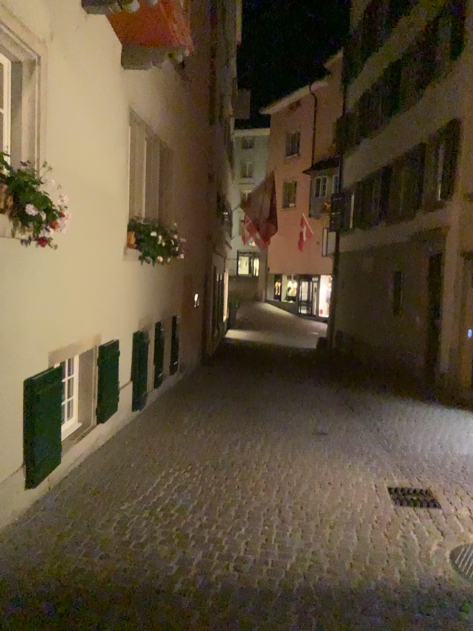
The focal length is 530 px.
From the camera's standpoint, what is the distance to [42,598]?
276 centimetres

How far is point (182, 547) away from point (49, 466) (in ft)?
4.70

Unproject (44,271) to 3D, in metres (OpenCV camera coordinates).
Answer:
(-1.46, -0.29, 4.04)

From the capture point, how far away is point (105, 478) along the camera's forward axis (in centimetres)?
456

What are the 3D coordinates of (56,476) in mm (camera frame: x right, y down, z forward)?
(-1508, 1409, 4449)

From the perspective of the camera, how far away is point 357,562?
3385 mm

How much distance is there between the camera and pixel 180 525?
3.74m

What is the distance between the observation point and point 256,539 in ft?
11.8

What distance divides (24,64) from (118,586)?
3533 mm

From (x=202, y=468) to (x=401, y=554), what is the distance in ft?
6.63

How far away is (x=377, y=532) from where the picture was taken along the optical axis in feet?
12.6

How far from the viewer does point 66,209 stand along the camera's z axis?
4488 millimetres

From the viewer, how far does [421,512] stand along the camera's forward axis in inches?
168

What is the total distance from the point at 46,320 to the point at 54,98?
1700 mm

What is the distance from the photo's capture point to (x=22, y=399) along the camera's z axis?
372cm

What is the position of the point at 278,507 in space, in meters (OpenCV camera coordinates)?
(0.34, 1.57, 4.17)
